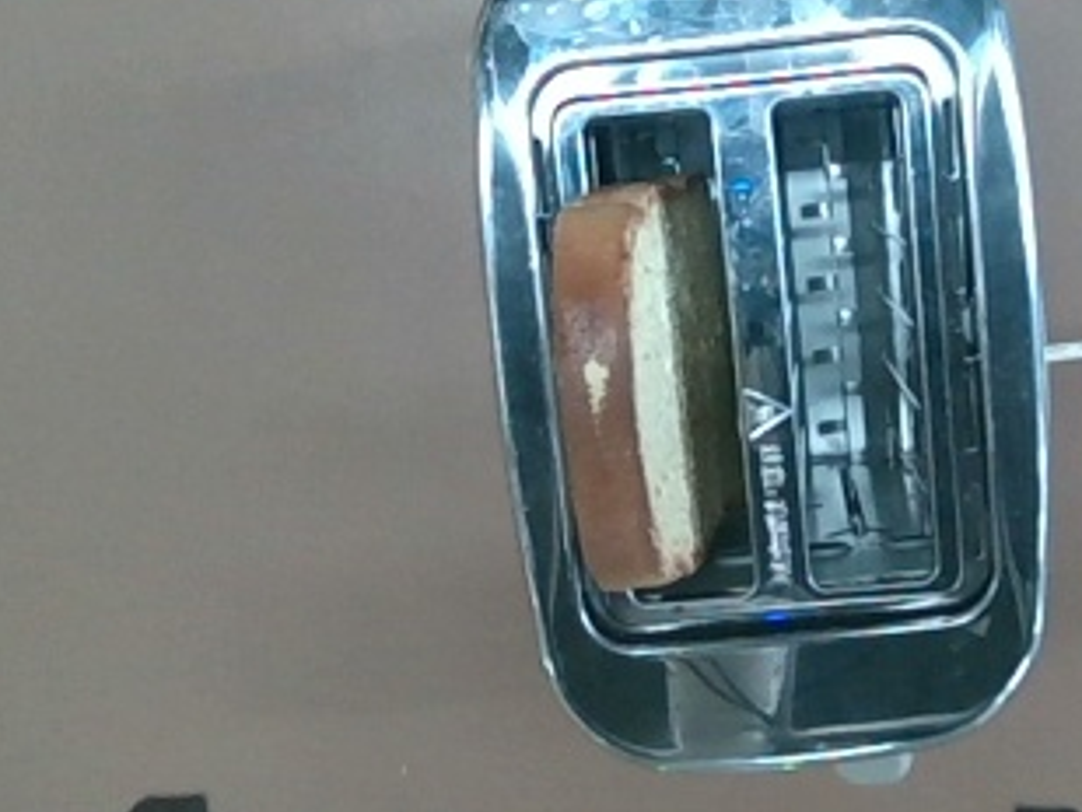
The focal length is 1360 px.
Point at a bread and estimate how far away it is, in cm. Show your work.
Pixel: (642, 313)
Endpoints: (625, 183), (664, 584)
Span in pixels = sqrt((664 - 625)^2 + (584 - 183)^2) = 403 px
True span ≈ 10.5 cm
Distance = focal length * true span / span in pixels = 1360 * 10.5 / 403 = 35.4 cm
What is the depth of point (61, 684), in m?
0.592
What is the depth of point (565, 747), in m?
0.590
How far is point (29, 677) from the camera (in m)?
0.592
